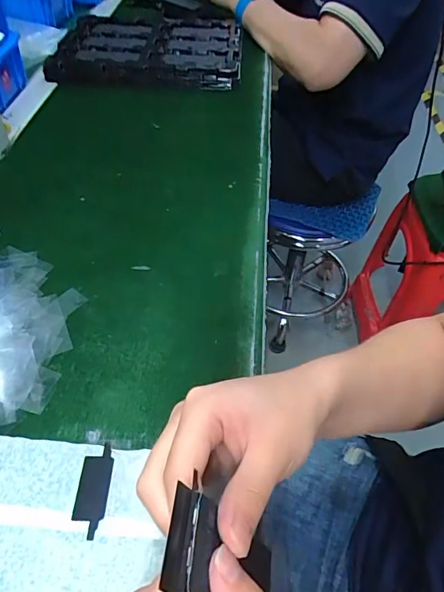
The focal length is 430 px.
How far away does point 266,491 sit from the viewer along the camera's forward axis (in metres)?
0.19

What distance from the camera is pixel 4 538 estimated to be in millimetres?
236

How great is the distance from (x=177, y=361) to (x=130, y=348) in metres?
0.04

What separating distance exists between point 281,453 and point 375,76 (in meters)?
0.71

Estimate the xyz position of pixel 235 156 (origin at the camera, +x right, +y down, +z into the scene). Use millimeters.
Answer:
(15, -159, 499)

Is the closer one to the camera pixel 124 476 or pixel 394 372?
pixel 124 476

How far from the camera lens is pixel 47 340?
0.33 meters

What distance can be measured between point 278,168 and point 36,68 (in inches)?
18.56

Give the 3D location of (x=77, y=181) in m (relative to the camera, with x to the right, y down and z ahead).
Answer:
(-0.150, -0.118, 0.447)

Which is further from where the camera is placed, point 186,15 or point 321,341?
point 321,341

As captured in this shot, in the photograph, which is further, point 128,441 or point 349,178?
point 349,178

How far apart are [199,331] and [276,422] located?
0.14m

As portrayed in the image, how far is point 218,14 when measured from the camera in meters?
0.73

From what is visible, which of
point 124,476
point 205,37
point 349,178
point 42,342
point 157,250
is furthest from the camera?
point 349,178

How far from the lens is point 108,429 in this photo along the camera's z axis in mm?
281

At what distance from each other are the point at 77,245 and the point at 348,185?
0.69m

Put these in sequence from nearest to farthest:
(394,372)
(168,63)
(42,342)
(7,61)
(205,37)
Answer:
1. (394,372)
2. (42,342)
3. (7,61)
4. (168,63)
5. (205,37)

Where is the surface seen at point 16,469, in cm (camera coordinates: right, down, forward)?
(-12.8, 10.8, 26.2)

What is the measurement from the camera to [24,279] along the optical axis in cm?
36.5

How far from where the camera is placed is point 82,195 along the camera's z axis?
43.9 centimetres

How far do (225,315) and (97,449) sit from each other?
5.51 inches

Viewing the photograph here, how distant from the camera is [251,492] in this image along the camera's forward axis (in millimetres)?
184

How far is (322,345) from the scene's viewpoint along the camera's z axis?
124.1 cm
